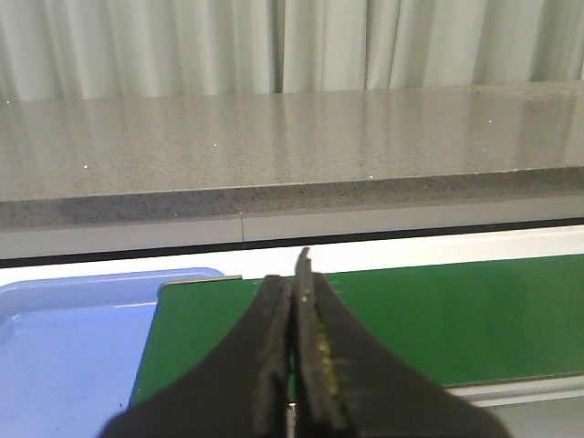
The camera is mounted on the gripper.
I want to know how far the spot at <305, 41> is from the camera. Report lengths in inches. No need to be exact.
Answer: Roughly 43 in.
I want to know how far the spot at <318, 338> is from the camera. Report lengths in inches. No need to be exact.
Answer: Roughly 3 in.
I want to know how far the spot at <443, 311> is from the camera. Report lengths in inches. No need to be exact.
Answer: Roughly 15 in.
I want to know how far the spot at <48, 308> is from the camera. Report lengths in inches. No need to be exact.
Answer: Roughly 20 in.
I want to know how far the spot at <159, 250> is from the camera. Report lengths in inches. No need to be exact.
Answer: Roughly 24 in.
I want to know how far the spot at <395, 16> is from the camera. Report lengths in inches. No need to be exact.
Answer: Roughly 43 in.
